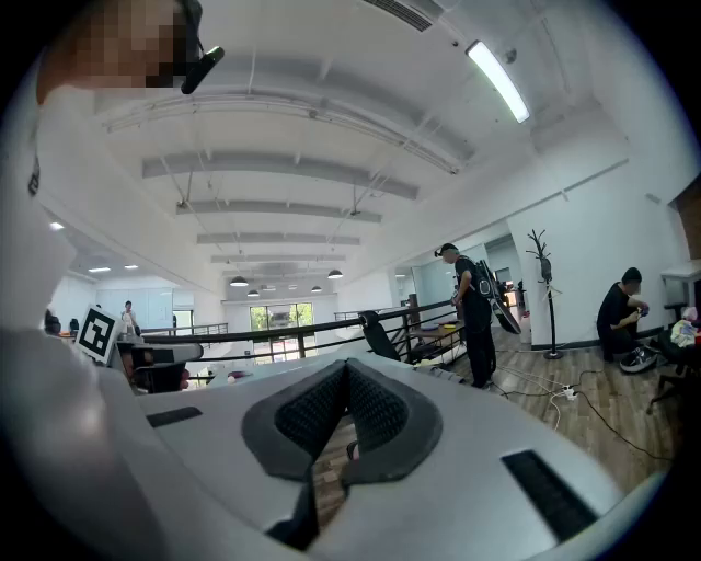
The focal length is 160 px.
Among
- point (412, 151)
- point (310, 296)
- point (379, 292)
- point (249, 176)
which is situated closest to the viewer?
point (412, 151)

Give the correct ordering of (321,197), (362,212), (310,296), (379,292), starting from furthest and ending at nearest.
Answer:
(310,296) > (379,292) > (362,212) > (321,197)

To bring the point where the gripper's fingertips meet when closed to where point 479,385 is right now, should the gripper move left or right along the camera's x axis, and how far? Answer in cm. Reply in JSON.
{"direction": "right", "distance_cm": 145.5}

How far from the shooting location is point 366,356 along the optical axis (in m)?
1.267

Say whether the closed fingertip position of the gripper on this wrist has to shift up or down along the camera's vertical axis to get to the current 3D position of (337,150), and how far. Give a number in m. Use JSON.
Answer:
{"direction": "up", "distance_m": 2.186}

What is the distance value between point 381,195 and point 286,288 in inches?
208.71

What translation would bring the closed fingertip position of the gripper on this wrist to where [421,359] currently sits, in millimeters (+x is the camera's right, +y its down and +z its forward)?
(777, 816, 1407)

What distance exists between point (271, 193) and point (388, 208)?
10.043 ft

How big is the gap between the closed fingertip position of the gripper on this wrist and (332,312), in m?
7.366

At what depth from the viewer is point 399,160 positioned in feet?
8.676

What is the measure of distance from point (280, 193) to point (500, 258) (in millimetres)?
6152

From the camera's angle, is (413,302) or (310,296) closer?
(413,302)

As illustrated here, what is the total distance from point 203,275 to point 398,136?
6797 millimetres

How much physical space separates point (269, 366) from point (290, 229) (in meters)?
4.466

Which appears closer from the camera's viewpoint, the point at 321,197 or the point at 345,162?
the point at 345,162

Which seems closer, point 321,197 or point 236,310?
point 321,197

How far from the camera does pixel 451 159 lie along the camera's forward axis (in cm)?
227.3

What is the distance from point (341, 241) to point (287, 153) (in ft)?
12.153

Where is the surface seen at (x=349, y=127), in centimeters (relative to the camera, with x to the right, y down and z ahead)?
(4.3, -200.4, 177.7)

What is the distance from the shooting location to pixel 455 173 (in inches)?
104.34

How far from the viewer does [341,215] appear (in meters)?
4.365

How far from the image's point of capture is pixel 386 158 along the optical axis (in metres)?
2.611

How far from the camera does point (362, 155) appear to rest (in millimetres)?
2532

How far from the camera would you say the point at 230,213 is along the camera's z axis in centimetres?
348.1

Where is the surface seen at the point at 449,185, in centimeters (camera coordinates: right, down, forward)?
(216.9, -190.9, 289.0)

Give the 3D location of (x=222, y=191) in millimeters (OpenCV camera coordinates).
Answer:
(-2665, -1830, 2821)

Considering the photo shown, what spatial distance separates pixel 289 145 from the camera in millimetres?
2142
